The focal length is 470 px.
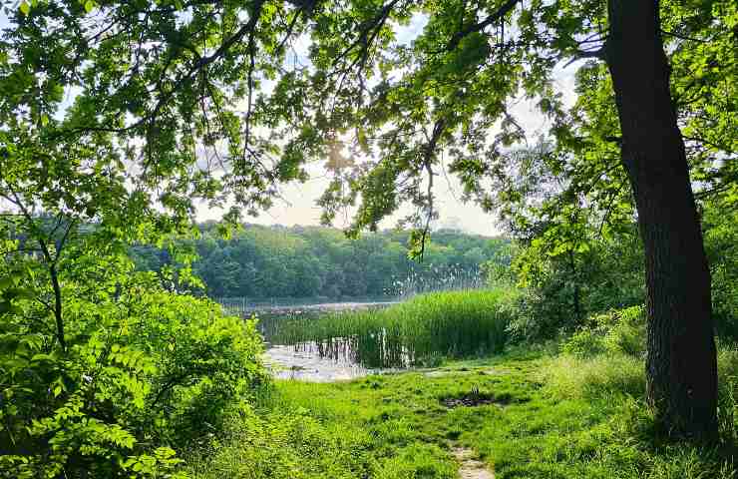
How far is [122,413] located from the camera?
3.75 metres

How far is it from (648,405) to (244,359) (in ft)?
13.8

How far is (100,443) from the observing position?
357 centimetres

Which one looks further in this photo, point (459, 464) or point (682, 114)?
point (682, 114)

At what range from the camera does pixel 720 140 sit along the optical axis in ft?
21.5

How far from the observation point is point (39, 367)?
261 cm

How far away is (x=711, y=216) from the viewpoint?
8477 mm

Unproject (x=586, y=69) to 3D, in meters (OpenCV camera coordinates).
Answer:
(3.10, -2.42, 6.68)

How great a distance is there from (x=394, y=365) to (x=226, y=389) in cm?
828

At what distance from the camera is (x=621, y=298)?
12.1m

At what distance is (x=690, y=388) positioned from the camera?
14.0 ft

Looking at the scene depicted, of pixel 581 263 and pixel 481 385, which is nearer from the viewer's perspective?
pixel 481 385

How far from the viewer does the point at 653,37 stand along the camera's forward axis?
14.3 ft

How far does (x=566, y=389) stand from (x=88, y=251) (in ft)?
21.0

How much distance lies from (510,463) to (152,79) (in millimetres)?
5538

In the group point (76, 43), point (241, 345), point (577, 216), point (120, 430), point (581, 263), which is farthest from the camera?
point (581, 263)

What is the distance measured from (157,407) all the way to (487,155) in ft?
17.0

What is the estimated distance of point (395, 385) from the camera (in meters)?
9.03

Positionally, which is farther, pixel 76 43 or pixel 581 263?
pixel 581 263

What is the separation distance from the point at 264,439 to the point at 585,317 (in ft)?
33.8

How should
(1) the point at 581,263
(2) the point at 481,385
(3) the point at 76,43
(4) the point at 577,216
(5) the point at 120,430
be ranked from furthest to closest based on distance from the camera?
(1) the point at 581,263, (2) the point at 481,385, (4) the point at 577,216, (3) the point at 76,43, (5) the point at 120,430

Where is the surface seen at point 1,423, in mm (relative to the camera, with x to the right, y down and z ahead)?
(-1972, 987, 2521)

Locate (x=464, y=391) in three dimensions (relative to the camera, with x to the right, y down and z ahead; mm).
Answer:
(1626, 2597, 8023)
